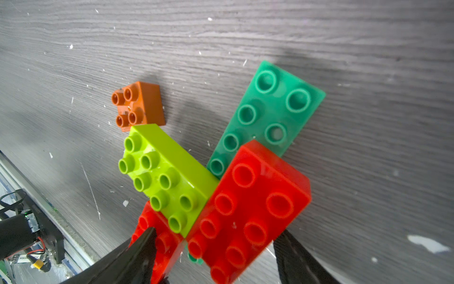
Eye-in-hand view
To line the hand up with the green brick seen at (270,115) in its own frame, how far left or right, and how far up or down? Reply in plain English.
The alignment correction needed for the green brick seen at (270,115) in the end effector's frame is 0.9 in right and 2.6 in up.
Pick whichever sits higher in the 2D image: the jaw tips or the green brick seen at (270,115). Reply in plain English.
In the 2D image, the green brick seen at (270,115) appears higher than the jaw tips.
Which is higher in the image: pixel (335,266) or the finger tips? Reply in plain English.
In the image, the finger tips appear higher than pixel (335,266).
